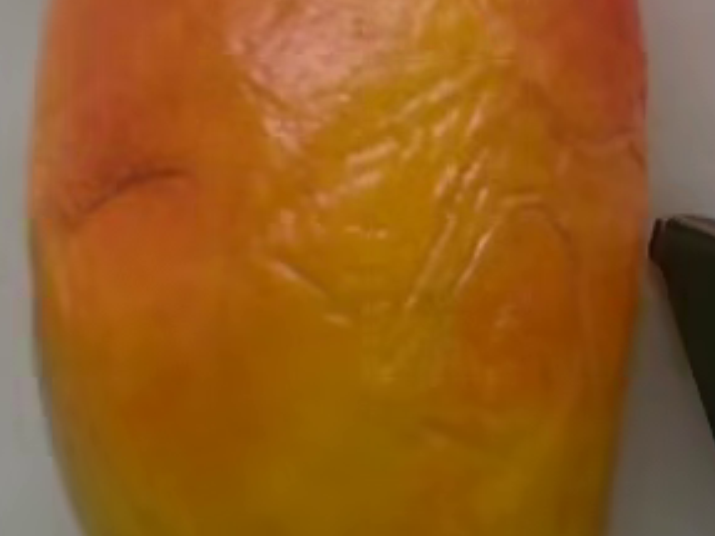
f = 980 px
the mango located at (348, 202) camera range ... 7 centimetres
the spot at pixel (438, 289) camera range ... 7 centimetres
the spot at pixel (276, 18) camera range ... 7 centimetres
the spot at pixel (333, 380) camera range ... 7 centimetres
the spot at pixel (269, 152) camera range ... 7 centimetres
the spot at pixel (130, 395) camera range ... 7 centimetres
